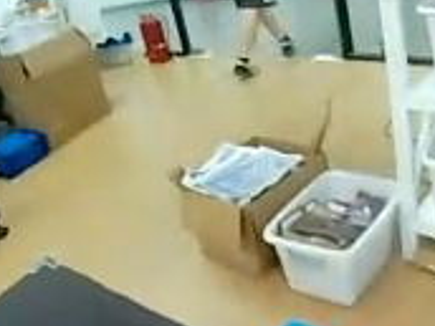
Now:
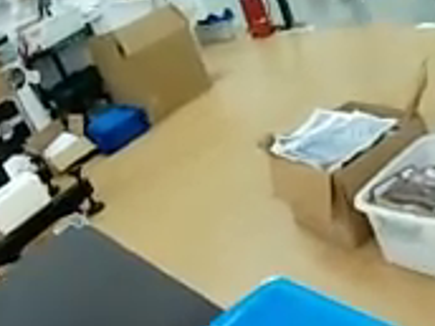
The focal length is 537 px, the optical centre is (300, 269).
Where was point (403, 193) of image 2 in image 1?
[307, 225]
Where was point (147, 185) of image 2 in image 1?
[51, 212]
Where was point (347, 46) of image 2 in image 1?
[244, 76]
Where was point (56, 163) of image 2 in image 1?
out of view
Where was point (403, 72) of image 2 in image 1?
[305, 108]
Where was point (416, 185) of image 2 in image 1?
[319, 218]
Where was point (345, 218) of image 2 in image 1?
[253, 249]
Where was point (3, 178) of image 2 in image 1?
out of view
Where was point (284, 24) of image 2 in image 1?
[182, 50]
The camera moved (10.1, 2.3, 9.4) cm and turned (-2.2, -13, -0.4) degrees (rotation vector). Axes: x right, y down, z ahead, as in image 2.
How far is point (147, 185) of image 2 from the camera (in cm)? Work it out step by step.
Same point in image 1: (51, 212)
Lens distortion: too large to triangulate
Depth ≈ 238.0 cm
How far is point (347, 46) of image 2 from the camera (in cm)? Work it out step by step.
Same point in image 1: (244, 76)
Lens distortion: too large to triangulate
Depth ≈ 311.4 cm
